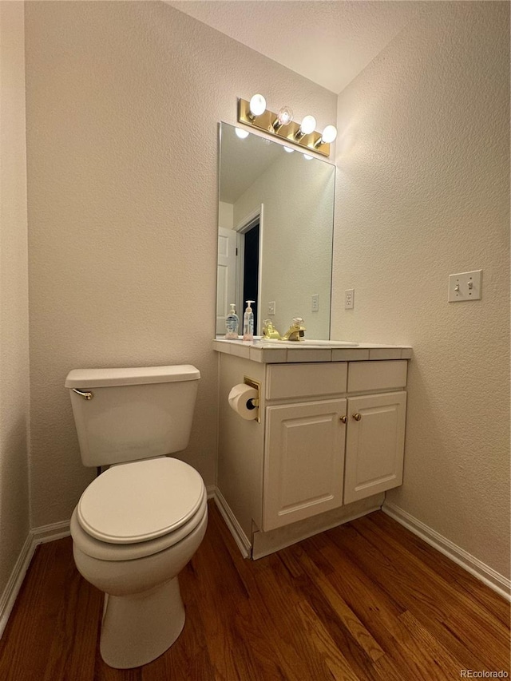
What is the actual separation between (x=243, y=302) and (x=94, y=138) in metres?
0.98

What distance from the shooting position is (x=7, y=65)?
3.14 ft

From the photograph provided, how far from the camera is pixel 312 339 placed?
1.78 metres

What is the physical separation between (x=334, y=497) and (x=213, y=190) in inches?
61.8

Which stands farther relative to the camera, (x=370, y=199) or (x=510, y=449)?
(x=370, y=199)

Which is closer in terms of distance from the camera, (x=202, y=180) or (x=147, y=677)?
(x=147, y=677)

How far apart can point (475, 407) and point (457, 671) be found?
2.58 ft

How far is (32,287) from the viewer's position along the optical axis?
114 centimetres

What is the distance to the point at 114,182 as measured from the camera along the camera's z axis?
1256 mm

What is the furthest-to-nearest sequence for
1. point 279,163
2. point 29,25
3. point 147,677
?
point 279,163 → point 29,25 → point 147,677

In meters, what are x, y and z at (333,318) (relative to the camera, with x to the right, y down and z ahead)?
(0.49, -0.14, 1.79)

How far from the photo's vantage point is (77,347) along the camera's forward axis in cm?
122

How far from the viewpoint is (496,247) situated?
1.02 m

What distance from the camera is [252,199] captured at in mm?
1570

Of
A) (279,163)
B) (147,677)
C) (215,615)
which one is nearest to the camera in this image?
(147,677)

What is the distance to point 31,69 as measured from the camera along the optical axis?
3.67ft

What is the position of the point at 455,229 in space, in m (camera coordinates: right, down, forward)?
(0.81, -0.45, 1.15)

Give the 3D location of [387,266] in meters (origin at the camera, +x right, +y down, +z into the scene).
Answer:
(0.67, -0.38, 1.44)

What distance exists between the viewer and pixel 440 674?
0.78m

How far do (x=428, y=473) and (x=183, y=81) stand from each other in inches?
85.3

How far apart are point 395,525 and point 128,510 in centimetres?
124

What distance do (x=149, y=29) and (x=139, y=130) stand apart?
0.47 m

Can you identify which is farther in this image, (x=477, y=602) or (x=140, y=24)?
(x=140, y=24)
